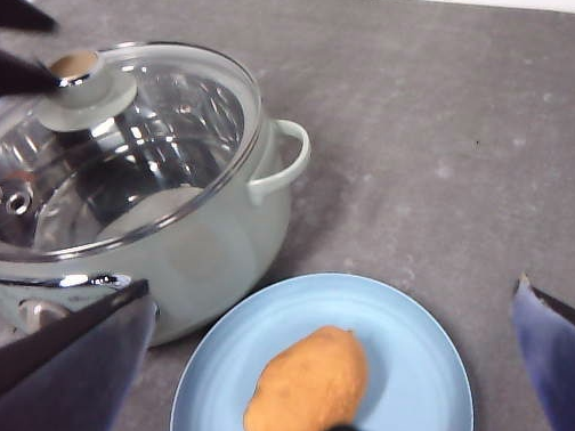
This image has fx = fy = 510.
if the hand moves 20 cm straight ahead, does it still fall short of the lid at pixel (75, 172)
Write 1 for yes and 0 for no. 1
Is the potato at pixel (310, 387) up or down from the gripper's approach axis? down
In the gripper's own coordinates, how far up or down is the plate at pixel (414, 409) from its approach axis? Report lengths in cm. 19.3 down
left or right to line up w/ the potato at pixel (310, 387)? left
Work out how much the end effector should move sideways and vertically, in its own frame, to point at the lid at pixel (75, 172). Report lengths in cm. 22.8 left, 7.5 down
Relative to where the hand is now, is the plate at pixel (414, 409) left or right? right
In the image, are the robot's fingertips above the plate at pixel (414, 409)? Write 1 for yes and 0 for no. 1
